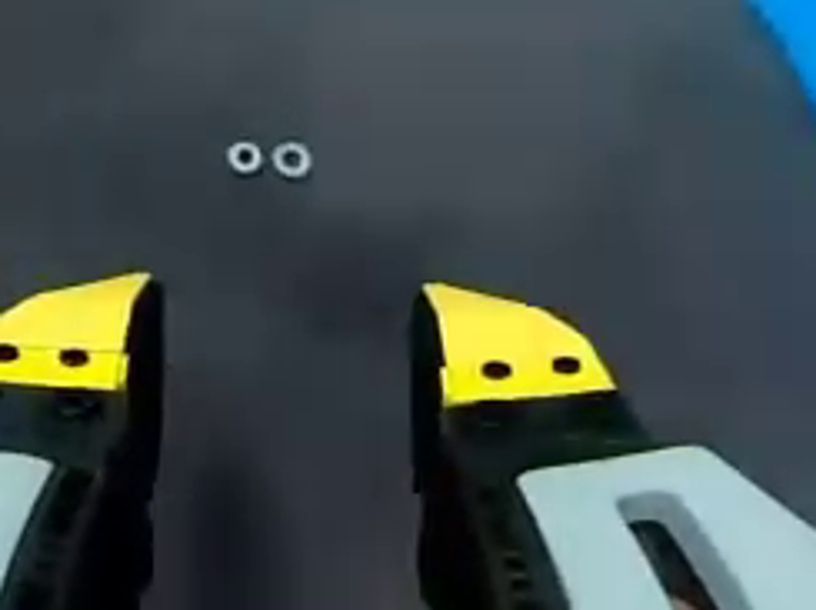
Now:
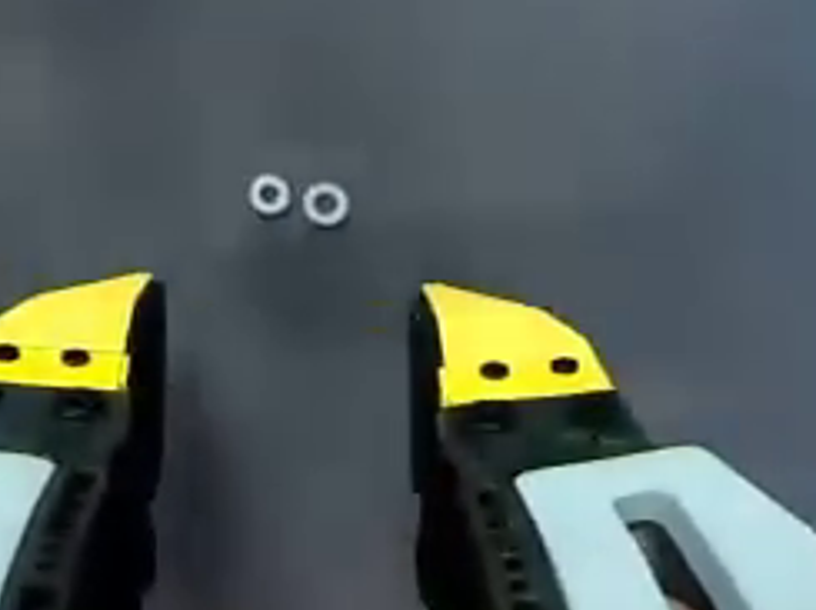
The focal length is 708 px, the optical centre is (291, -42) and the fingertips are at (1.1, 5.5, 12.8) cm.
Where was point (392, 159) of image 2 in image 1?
[347, 154]
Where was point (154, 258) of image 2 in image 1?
[148, 262]
